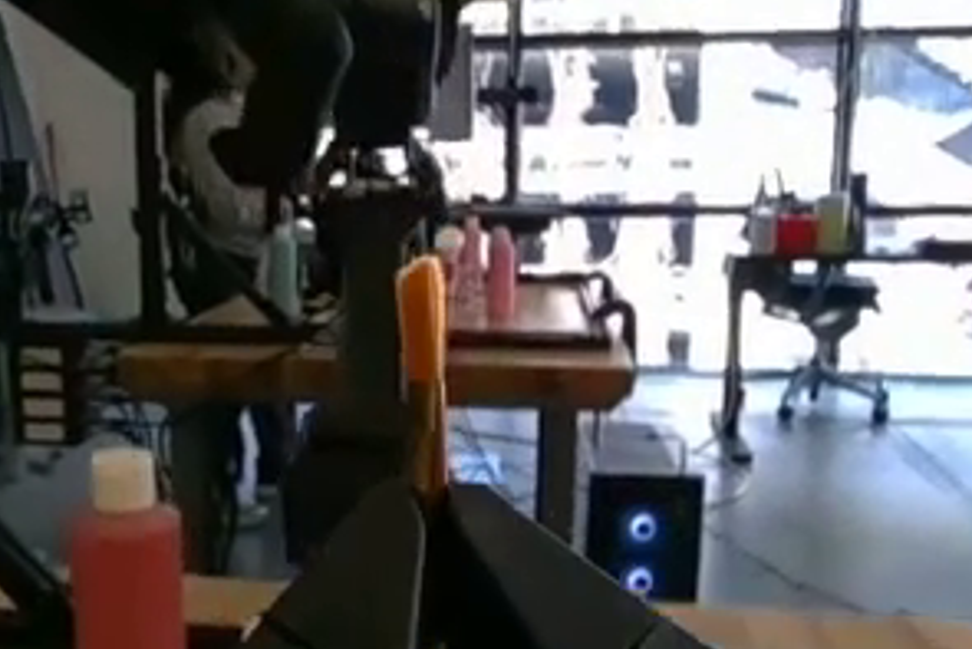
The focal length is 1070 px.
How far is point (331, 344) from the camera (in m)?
1.62
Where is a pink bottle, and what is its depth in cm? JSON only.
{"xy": [126, 532], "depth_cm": 45.8}
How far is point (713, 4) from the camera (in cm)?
423.6
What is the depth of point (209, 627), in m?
0.63
